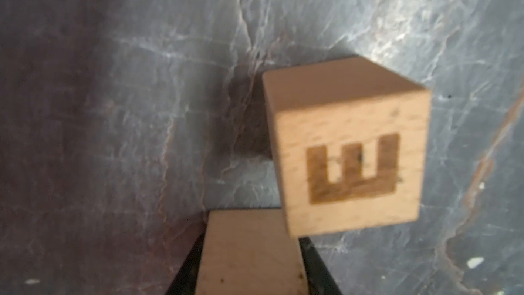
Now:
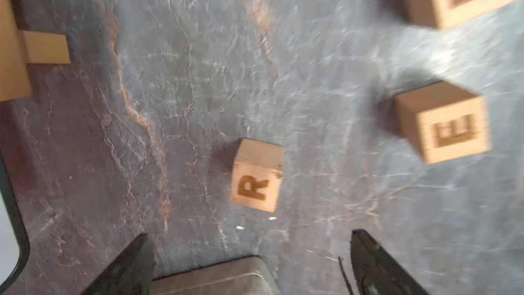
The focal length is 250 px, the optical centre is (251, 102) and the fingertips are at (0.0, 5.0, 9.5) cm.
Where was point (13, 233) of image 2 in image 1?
out of view
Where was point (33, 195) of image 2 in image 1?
out of view
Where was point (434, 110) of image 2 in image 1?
[316, 112]
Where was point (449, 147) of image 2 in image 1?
[339, 206]
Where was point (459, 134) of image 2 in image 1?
[362, 180]
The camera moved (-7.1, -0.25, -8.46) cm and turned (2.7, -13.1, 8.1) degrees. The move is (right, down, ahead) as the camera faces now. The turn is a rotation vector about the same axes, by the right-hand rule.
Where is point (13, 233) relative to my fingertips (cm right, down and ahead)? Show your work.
In image 1: out of view, so can't triangulate
Depth by eye ≈ 16.4 cm
Right of the camera ≈ -15.7 cm
Down from the camera ≈ 8.1 cm
From the fingertips = (right, down, depth) - fingertips = (-15.7, 8.1, 16.4) - (0.0, 5.0, 9.5) = (-15.7, 3.1, 6.9) cm
Would the fingertips close on that exact spot? no
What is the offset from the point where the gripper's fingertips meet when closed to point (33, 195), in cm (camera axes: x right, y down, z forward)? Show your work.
In image 1: out of view, so can't triangulate
Depth by eye ≈ 22.8 cm
Right of the camera ≈ -20.0 cm
Down from the camera ≈ 7.9 cm
From the fingertips = (right, down, depth) - fingertips = (-20.0, 7.9, 22.8) - (0.0, 5.0, 9.5) = (-20.0, 2.9, 13.3) cm
Would the fingertips close on that exact spot? no
